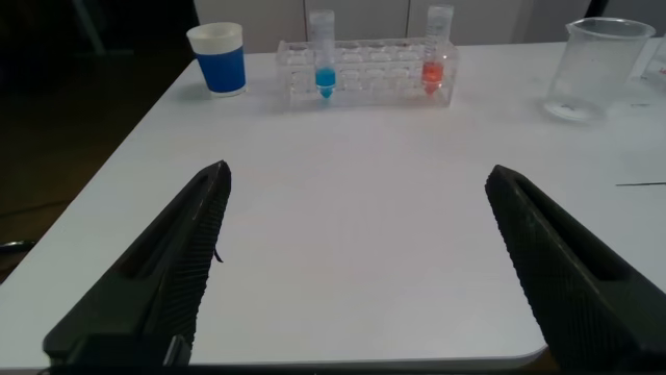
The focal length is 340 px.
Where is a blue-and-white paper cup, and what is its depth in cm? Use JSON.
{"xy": [227, 68], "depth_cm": 48.6}
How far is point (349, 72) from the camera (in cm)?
44.7
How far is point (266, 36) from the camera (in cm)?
126.6
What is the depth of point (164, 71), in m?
2.633
